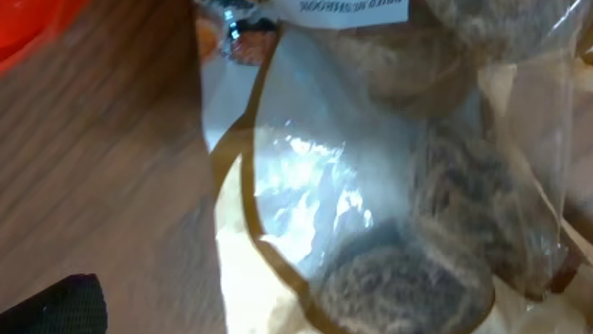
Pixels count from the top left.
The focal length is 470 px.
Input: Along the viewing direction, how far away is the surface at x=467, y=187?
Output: 10.4 cm.
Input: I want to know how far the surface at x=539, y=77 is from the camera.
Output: 9.3 cm.
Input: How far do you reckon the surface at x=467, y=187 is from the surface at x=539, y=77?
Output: 2.9 cm.
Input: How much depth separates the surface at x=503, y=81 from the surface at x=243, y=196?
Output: 5.0 cm.
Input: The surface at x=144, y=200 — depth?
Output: 15.6 cm.
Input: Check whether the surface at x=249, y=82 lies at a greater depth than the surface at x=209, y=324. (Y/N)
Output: N.
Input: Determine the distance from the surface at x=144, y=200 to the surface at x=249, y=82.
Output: 5.2 cm.
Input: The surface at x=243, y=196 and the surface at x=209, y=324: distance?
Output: 4.9 cm.
